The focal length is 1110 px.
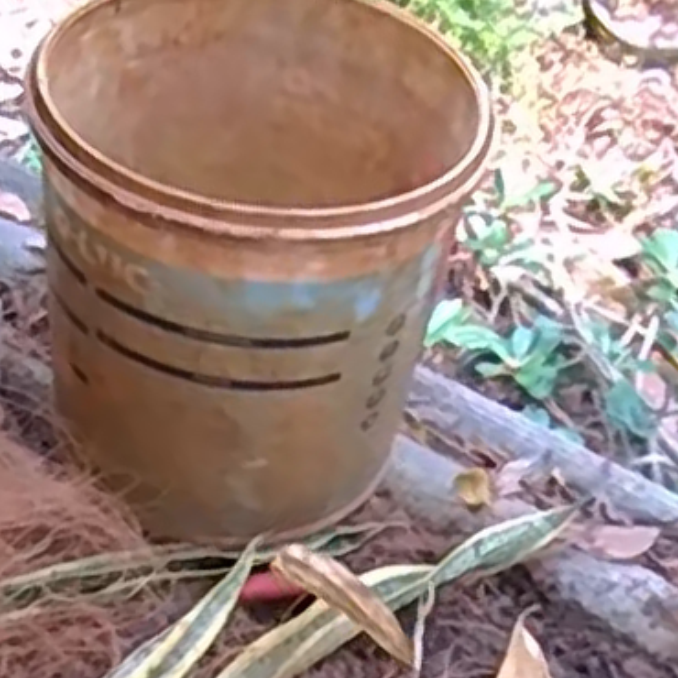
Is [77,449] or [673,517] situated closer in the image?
[77,449]

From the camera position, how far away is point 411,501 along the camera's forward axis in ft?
1.827

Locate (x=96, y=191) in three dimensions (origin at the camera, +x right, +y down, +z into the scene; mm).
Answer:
(-86, -52, 396)

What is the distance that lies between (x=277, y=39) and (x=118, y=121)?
0.277 feet

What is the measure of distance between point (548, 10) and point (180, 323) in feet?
5.650

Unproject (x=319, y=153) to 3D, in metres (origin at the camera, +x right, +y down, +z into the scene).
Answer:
(-0.011, -0.093, 0.581)

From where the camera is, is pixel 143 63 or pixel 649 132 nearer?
pixel 143 63

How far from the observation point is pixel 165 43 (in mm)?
521

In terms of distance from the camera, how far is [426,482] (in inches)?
22.15

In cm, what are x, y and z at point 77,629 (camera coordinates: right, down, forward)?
(-10.9, 12.2, 45.0)

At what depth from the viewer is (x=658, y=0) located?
2436 mm

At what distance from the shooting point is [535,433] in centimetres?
60.0

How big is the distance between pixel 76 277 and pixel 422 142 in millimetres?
174

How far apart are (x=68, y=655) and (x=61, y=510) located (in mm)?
66

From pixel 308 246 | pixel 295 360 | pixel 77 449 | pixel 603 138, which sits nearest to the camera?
pixel 308 246

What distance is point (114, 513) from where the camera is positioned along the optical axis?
0.482 meters

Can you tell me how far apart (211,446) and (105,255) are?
3.79 inches

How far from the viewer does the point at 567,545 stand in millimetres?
539

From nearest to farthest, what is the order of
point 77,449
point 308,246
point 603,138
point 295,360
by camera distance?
1. point 308,246
2. point 295,360
3. point 77,449
4. point 603,138

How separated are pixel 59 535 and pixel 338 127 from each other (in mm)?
244

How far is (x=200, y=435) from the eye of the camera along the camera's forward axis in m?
0.464

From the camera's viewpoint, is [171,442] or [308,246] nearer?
[308,246]

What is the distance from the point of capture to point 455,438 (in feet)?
1.964
